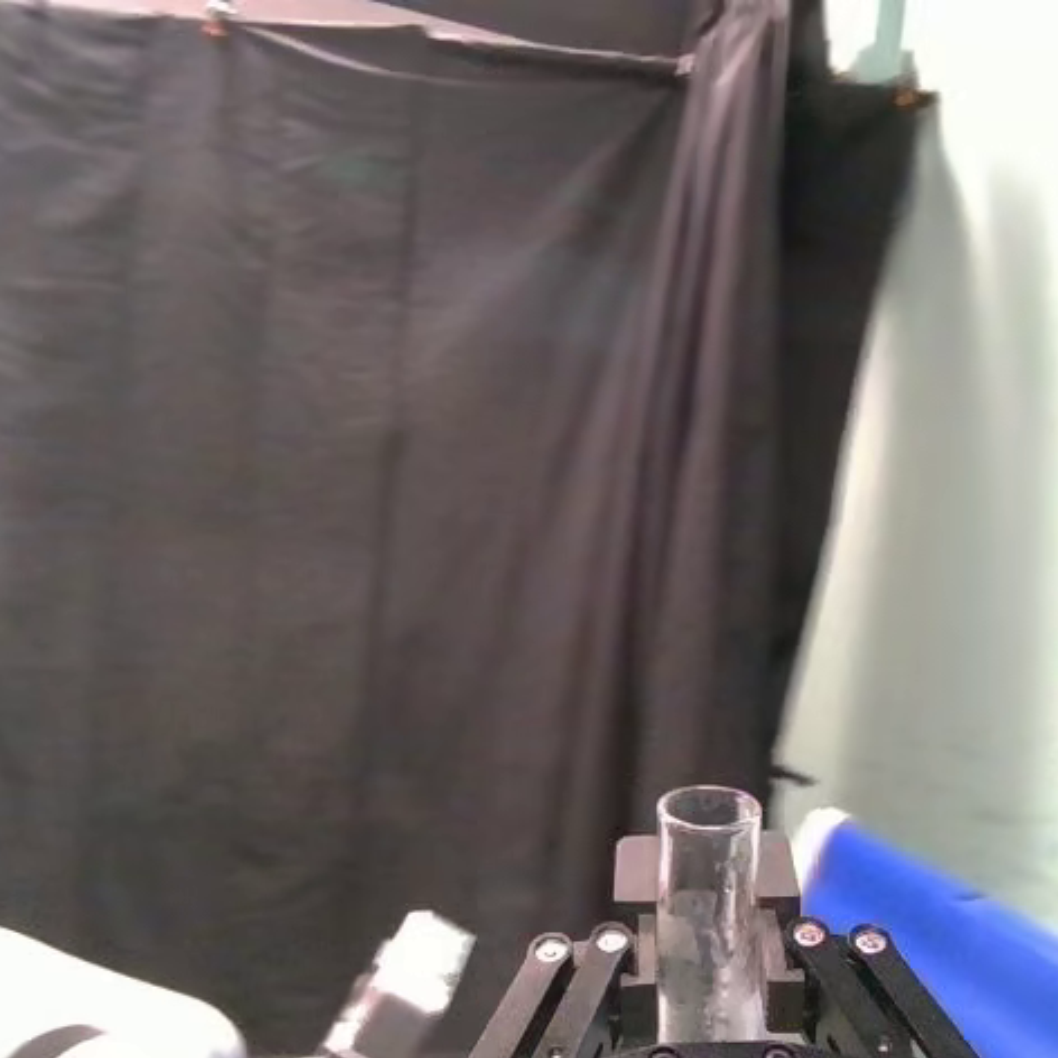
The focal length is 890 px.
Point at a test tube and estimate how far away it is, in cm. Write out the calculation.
Location: (709, 940)
Opposite edges: (658, 915), (756, 913)
Size in pixels = sqrt((756 - 658)**2 + (915 - 913)**2) = 98 px
Real size ~ 1.7 cm
Depth = focal length * real size / size in pixels = 890 * 1.7 / 98 = 15.4 cm
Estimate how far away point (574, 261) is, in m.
1.256
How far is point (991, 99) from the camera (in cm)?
115.9
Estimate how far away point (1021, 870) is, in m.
0.923
